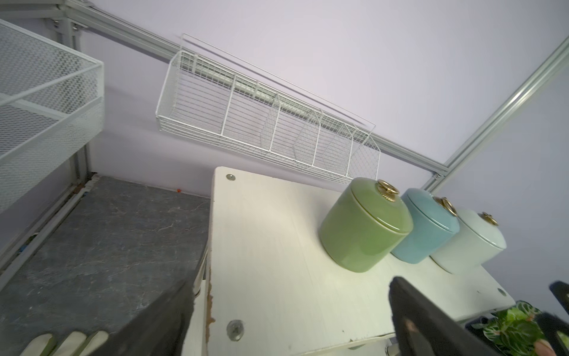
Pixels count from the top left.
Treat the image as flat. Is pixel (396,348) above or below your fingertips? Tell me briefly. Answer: Pixel (396,348) appears below the fingertips in the image.
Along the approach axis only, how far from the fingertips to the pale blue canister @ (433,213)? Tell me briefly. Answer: That'd be 14.1 centimetres.
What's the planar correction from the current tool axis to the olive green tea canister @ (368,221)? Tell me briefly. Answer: It's 8.1 centimetres right and 3.9 centimetres down.
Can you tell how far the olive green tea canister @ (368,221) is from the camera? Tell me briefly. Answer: 19.8 centimetres.
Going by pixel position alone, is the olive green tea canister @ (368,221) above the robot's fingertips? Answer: Yes.
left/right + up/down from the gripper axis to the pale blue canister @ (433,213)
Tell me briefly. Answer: Go 18.4 centimetres right and 6.4 centimetres down.
